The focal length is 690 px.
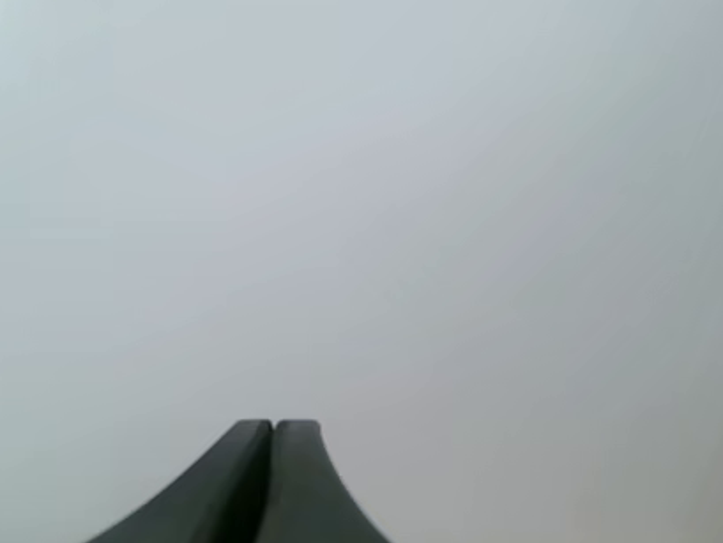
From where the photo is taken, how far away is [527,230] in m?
0.487

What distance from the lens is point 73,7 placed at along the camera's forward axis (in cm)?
52.6

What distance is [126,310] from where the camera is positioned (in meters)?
0.523

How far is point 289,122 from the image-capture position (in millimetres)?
507

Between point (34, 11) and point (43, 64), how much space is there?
0.140 ft

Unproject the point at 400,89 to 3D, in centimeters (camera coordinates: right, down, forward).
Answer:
(2.8, -13.1, 49.8)

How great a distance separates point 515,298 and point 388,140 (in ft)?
0.475

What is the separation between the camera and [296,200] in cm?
50.7

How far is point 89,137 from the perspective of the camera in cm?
52.6

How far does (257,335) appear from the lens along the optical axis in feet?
1.677

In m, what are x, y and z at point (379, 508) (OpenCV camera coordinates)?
(0.013, 0.173, 0.500)

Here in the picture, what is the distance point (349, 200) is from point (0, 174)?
10.92 inches

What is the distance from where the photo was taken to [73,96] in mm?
527

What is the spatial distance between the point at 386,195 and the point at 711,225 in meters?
0.224

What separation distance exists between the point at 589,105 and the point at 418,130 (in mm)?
120

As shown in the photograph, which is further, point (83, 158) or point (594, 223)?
point (83, 158)

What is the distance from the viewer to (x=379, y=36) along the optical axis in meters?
0.499

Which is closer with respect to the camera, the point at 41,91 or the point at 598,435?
the point at 598,435

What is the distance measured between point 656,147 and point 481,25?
5.86 inches

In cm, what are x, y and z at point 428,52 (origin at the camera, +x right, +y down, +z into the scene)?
(4.8, -15.8, 49.6)
